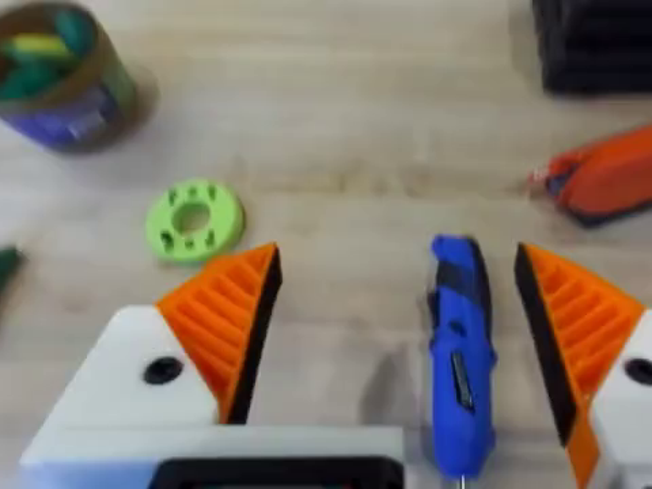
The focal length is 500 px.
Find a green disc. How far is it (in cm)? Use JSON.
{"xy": [196, 215], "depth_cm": 49.5}
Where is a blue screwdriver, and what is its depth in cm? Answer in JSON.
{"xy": [459, 299], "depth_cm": 41.9}
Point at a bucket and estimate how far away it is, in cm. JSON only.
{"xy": [72, 117], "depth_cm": 47.7}
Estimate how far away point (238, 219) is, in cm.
48.0
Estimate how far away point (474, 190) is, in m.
0.502
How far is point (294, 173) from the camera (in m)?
0.516
